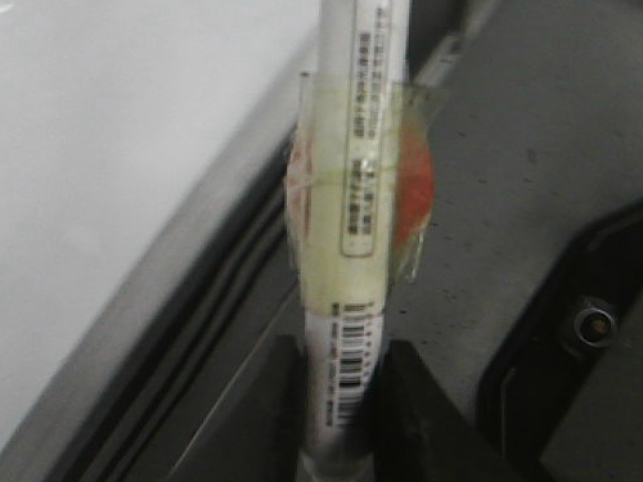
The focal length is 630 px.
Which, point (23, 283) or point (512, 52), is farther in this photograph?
point (512, 52)

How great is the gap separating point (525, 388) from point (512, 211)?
29.5 centimetres

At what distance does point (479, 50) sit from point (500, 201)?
0.887ft

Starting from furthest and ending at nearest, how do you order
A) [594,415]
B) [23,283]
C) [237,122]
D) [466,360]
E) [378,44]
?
[466,360] → [594,415] → [237,122] → [23,283] → [378,44]

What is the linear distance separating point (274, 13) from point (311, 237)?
5.82 inches

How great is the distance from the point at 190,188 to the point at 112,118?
39mm

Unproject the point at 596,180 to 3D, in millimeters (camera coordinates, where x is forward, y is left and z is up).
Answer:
(1030, -452, 100)

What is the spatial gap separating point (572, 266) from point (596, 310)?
11.2cm

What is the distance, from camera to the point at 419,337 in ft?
3.415

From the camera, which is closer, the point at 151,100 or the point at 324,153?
the point at 324,153

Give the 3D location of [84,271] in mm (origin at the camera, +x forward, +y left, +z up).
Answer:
(225, 82, -10)

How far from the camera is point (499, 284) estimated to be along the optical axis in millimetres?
1031

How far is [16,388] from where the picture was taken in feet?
0.740

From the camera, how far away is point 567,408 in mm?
834

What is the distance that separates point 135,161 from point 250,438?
0.158 meters

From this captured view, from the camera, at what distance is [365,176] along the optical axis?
10.4cm

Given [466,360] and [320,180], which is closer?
[320,180]

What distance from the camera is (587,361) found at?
84.8 cm

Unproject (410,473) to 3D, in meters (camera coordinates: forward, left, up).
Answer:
(0.082, -0.011, -0.029)

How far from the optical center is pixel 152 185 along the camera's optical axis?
0.749 feet

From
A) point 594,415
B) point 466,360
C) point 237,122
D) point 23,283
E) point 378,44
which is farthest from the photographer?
point 466,360

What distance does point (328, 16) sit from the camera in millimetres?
99

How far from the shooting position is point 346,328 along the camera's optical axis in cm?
11.2
